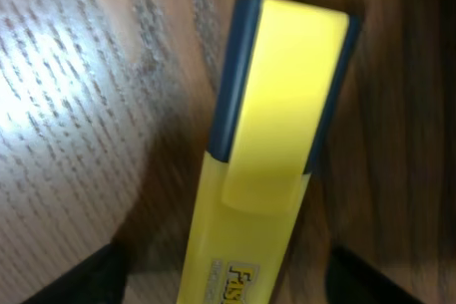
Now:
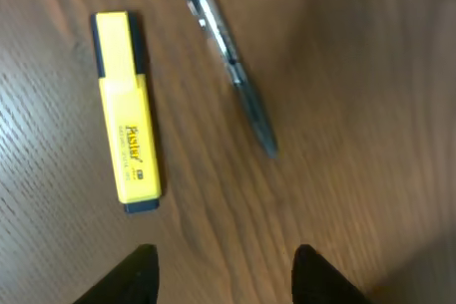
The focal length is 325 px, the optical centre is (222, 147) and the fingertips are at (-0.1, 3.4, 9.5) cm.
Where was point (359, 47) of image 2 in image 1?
out of view
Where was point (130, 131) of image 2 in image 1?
[235, 277]
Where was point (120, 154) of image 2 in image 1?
out of view
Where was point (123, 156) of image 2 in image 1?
out of view
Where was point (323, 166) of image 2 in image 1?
out of view
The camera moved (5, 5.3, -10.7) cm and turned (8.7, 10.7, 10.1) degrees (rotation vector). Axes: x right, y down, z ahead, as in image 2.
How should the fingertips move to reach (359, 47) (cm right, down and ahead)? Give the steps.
In image 1: out of view, so can't triangulate
Depth ≈ 22.5 cm
Right of the camera = (x - centre x) · depth / focal length = (359 - 222) · 22.5 / 325 = 9.5 cm
Down from the camera = (y - centre y) · depth / focal length = (47 - 147) · 22.5 / 325 = -6.9 cm
Offset = (right, down, depth) - fingertips = (9.5, -6.9, 22.5) - (-0.1, 3.4, 9.5) = (9.6, -10.3, 13.0) cm
Between the fingers? no
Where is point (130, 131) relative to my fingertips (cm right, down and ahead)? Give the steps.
In image 1: (235, 277)
Lens distortion: small
Corrected for the turn = (235, 277) rotated by (-8.7, -10.7, -10.1) degrees = (202, 340)
Shift in y = 340 - 131 = 209 px
Pixels from centre = 340 - 147 = 193 px
Depth = (focal length · move down - pixels from centre · move ahead) / shift = (325 · 5.3 - 193 · (-10.7)) / 209 = (1722.5 - (-2065.1)) / 209 = 3787.6 / 209 = 18.1 cm
Right of the camera = (x - centre x) · depth / focal length = (130 - 222) · 18.1 / 325 = -5.1 cm
Down from the camera = (y - centre y) · depth / focal length = (131 - 147) · 18.1 / 325 = -0.9 cm
Offset = (right, down, depth) - fingertips = (-5.1, -0.9, 18.1) - (-0.1, 3.4, 9.5) = (-5.0, -4.3, 8.6) cm
Between the fingers? no
